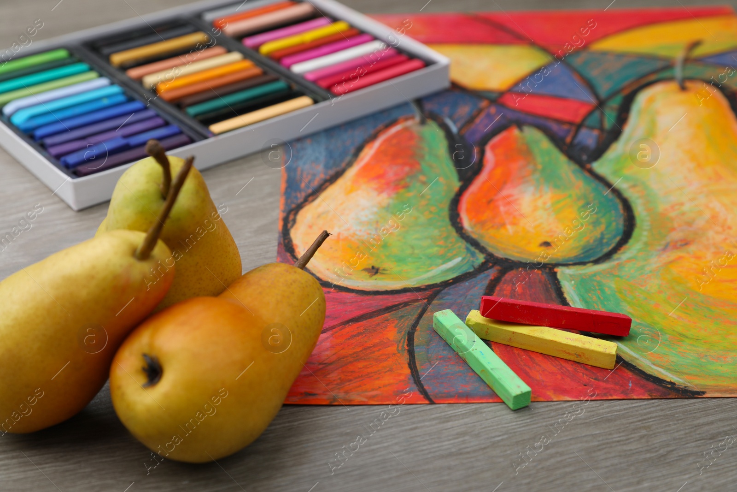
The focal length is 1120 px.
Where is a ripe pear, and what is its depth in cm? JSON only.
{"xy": [218, 362], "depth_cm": 38.1}
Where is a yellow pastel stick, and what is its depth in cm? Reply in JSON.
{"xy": [545, 340], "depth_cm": 44.4}
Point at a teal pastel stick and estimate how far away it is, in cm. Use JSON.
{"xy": [63, 103], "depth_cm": 59.9}
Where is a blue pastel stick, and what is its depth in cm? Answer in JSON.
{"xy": [116, 145], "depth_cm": 56.6}
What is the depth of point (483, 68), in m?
0.67
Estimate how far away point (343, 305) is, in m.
0.48
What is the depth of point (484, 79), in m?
0.66
